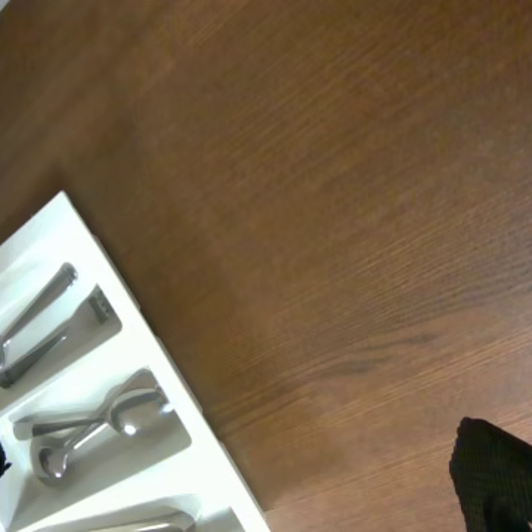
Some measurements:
- gap fingertips the metal cutlery handle at pixel (x=64, y=278): 362 millimeters
